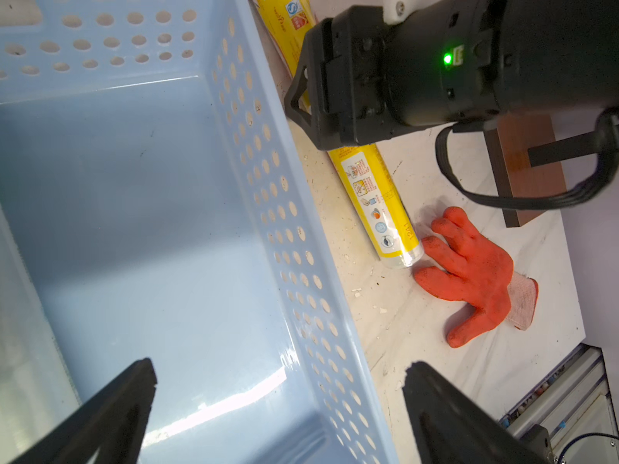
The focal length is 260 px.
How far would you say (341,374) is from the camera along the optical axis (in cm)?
17.4

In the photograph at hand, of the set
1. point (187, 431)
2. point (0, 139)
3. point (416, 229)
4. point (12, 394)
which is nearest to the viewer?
point (12, 394)

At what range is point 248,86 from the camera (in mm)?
149

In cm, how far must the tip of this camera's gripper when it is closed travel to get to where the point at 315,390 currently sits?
15.0

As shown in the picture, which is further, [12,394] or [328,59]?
[328,59]

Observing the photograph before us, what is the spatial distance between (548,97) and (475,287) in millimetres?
251

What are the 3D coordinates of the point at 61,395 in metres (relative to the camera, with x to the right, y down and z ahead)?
(-0.118, 0.073, 0.113)

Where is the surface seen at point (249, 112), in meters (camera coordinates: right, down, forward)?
(-0.038, -0.070, 0.158)

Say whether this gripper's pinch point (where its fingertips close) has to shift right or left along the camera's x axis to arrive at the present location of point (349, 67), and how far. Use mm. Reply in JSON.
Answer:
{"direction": "right", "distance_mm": 32}

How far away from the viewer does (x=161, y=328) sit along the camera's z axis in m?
0.173

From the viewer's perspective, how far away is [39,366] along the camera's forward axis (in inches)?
4.30

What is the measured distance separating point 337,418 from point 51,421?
6.95 inches

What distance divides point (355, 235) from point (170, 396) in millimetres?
196

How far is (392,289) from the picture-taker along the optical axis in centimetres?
28.0

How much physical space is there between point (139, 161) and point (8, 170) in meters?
0.070

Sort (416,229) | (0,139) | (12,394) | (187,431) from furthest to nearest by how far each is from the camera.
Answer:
(416,229) > (187,431) > (0,139) > (12,394)

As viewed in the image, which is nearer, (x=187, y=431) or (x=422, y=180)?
(x=187, y=431)

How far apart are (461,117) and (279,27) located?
0.525 feet

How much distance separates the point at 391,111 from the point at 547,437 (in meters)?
0.475

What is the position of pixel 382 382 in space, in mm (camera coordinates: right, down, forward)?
(70, 139, 266)

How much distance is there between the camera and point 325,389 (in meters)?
0.204

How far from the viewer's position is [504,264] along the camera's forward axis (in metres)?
0.344

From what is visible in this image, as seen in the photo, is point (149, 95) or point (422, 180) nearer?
point (149, 95)

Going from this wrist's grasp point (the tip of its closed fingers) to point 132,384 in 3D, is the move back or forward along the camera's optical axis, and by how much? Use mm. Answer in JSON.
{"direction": "back", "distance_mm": 18}

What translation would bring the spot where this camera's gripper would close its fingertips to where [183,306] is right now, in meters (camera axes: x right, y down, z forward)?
(-0.082, 0.001, 0.085)

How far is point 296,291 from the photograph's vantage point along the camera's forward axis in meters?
0.191

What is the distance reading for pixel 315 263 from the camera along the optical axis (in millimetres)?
156
